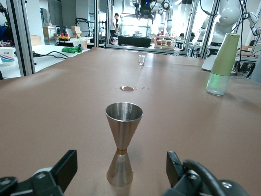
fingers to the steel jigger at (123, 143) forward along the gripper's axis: 4.4 centimeters
